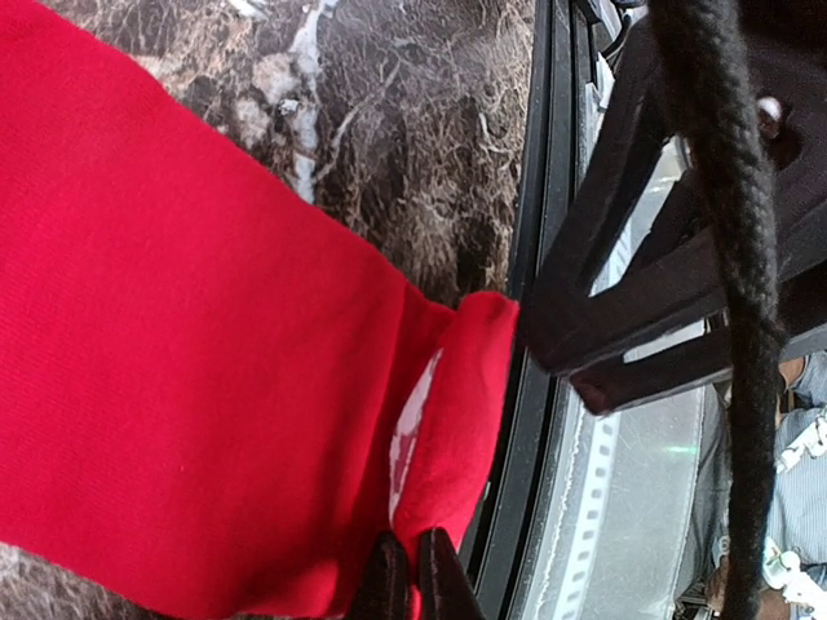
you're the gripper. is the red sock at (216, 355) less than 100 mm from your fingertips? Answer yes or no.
yes
